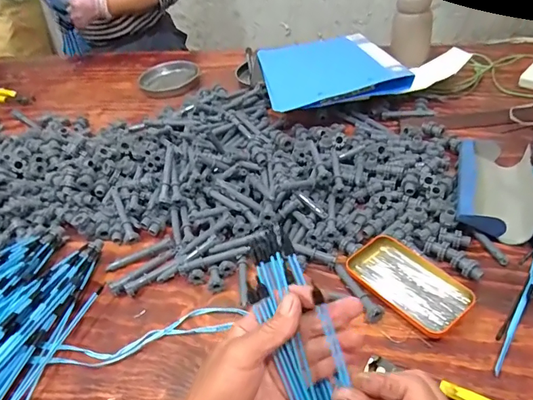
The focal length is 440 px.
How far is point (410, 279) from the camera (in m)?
0.51
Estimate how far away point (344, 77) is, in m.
0.82
